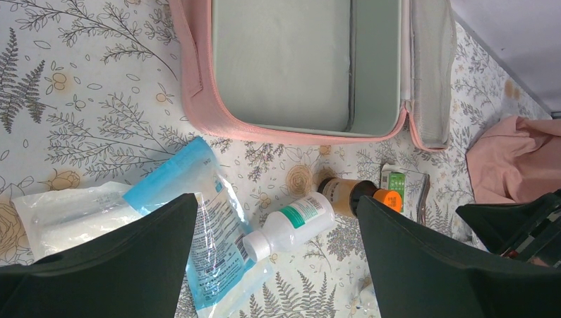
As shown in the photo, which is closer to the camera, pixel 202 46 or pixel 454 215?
pixel 202 46

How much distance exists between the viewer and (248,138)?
0.303m

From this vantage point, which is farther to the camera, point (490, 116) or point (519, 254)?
point (490, 116)

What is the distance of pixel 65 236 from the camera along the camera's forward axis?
0.766 ft

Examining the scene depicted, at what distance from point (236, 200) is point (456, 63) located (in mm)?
478

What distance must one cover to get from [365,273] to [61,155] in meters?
0.387

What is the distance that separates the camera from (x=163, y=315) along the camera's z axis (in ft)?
0.351

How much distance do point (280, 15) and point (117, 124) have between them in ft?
0.687

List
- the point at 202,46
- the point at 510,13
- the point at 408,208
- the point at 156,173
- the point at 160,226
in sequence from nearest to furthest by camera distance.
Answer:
the point at 160,226 < the point at 202,46 < the point at 156,173 < the point at 408,208 < the point at 510,13

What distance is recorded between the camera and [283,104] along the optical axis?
1.143 feet

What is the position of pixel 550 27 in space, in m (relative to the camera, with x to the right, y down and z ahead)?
(0.489, -0.238, 0.543)

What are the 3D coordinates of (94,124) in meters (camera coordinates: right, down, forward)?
(-0.158, -0.030, 0.256)

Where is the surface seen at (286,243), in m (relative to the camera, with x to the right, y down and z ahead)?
(0.006, 0.086, 0.308)

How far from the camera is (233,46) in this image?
0.315 m

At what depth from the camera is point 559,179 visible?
0.568 metres

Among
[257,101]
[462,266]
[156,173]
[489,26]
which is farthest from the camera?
[489,26]

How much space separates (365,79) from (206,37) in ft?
0.726

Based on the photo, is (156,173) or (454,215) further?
(454,215)

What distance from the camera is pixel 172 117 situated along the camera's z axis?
0.949 feet

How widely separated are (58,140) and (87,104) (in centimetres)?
3.6

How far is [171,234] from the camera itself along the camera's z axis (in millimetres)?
114

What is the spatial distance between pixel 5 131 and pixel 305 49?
0.291 metres

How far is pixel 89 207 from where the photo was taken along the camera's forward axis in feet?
0.804
